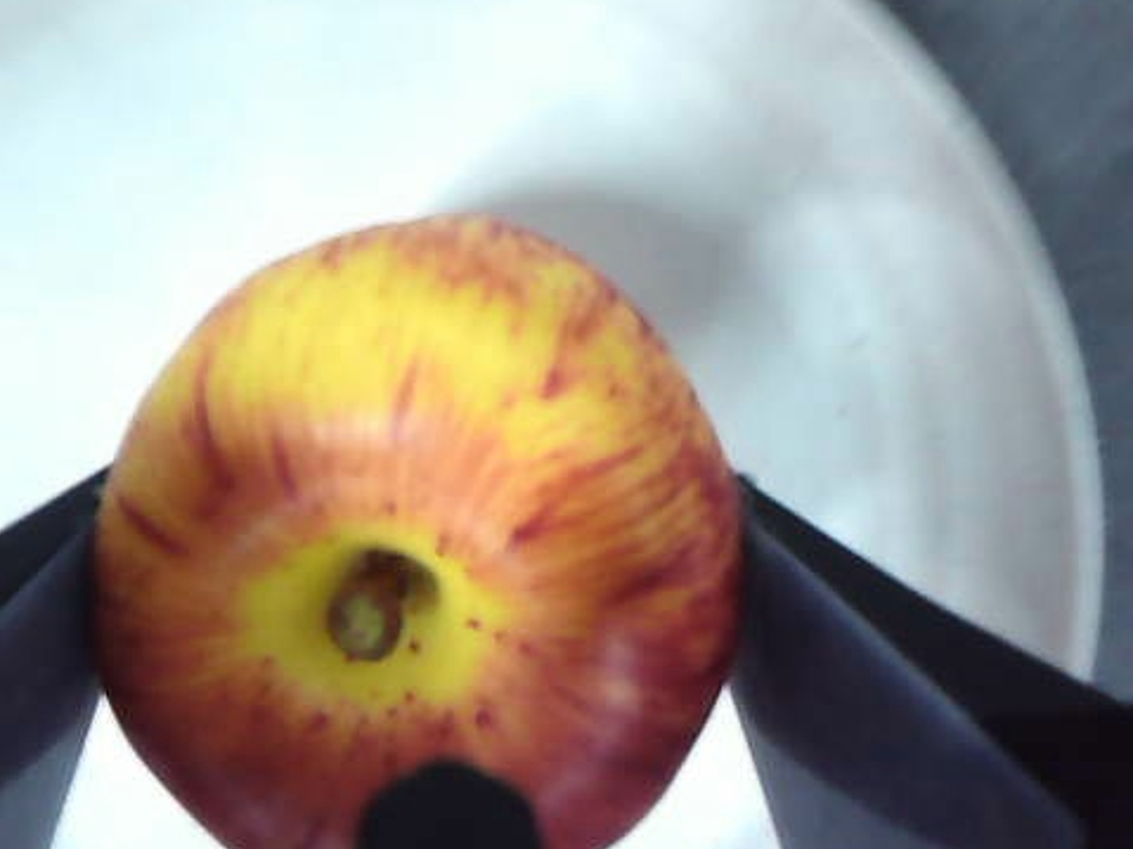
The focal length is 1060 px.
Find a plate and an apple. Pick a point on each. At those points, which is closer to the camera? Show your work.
Plate: pixel (230, 22), depth ≈ 17.0 cm
Apple: pixel (419, 523), depth ≈ 9.4 cm
Depths: 9.4 < 17.0
Closer: apple
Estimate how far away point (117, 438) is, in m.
0.172
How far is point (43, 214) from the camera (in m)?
0.171
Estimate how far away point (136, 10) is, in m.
0.170
